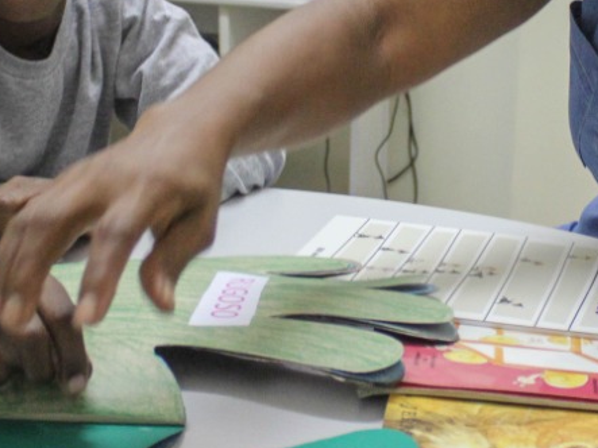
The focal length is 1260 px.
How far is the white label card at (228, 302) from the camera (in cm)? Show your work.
Edge pixels: (189, 324), (267, 277)
True size ≈ 6.7 cm
Apparent size = sqrt((267 - 189)^2 + (324 - 277)^2) = 91 px
Distance from the camera = focal length * true size / apparent size = 1260 * 6.7 / 91 = 92.8 cm
